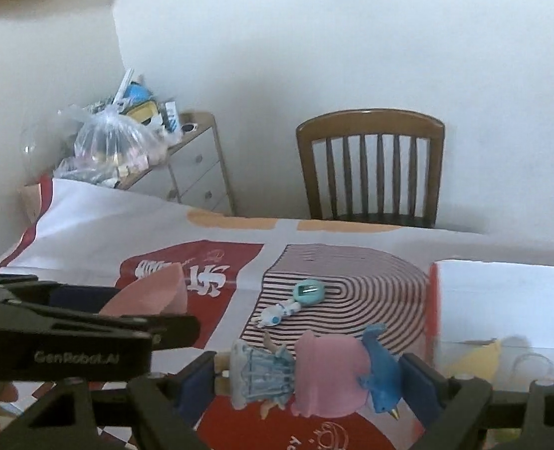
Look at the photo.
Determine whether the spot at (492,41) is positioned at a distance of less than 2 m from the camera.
Yes
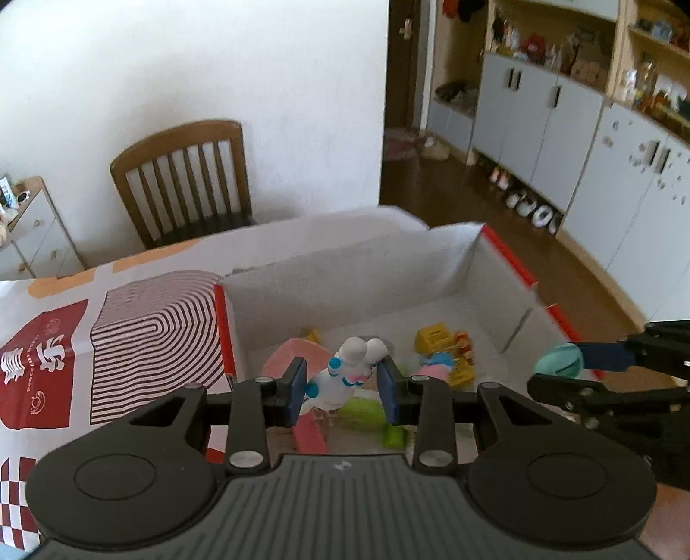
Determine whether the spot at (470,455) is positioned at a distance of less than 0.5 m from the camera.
Yes
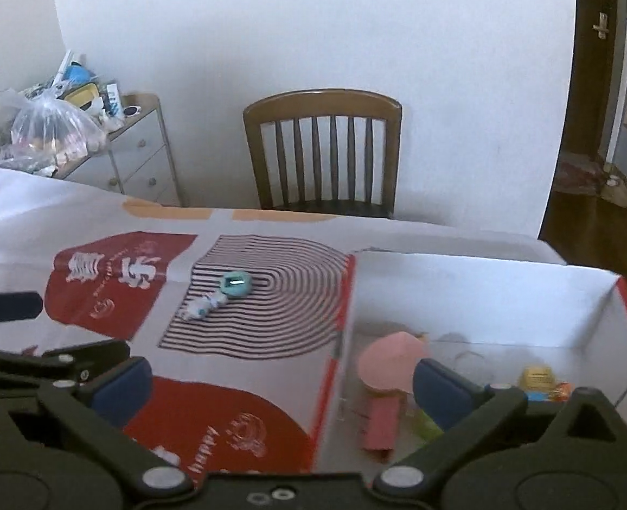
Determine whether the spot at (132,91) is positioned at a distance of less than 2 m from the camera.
Yes
